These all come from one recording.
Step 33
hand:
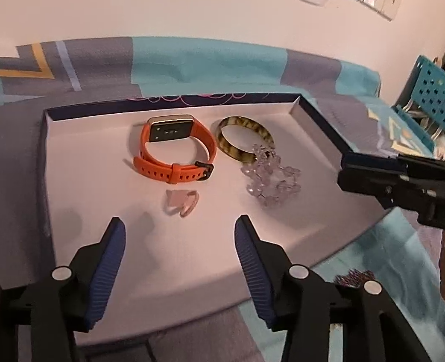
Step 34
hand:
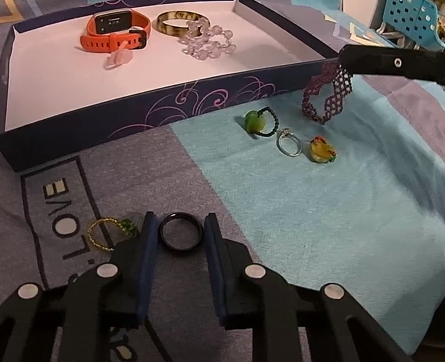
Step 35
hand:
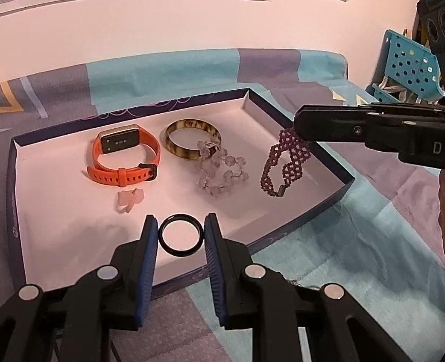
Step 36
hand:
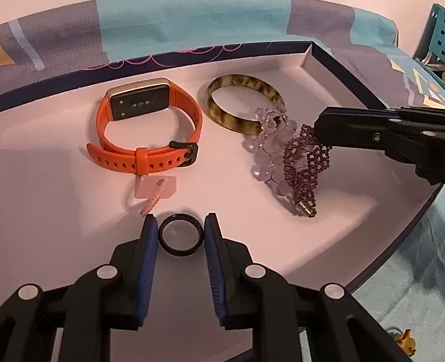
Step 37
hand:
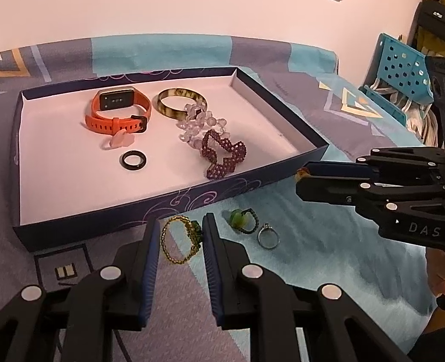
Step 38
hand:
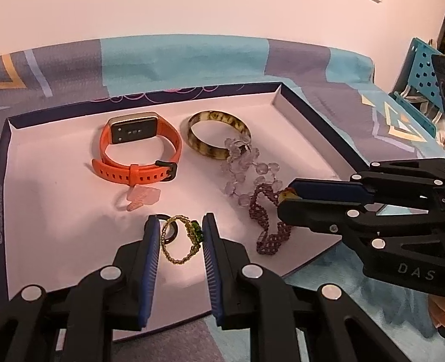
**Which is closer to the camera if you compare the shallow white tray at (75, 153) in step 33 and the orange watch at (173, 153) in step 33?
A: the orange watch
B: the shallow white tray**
B

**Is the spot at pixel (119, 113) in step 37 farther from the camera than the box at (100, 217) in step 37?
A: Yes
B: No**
A

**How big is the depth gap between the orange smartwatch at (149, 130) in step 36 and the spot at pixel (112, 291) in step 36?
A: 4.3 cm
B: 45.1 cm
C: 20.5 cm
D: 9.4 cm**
D

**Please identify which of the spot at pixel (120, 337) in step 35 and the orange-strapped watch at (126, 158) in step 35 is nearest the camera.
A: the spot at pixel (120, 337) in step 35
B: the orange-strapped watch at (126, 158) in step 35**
A

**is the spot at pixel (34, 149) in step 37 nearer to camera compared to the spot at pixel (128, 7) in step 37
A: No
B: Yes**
B

